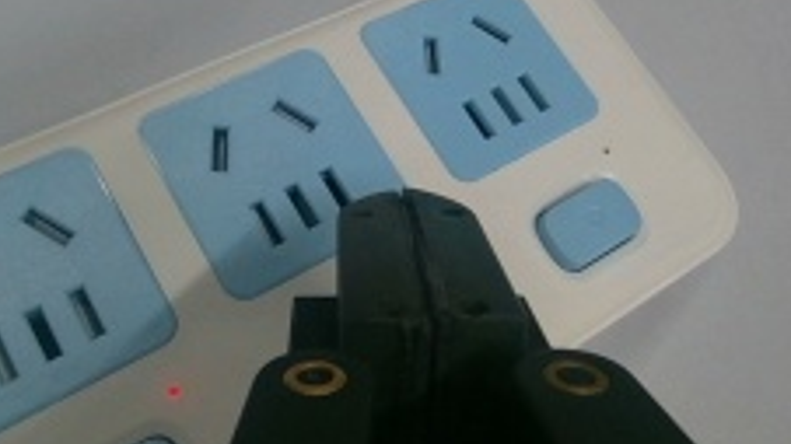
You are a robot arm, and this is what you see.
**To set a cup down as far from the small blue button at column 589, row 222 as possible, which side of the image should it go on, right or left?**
left

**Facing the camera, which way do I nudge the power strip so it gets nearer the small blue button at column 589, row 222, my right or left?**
left

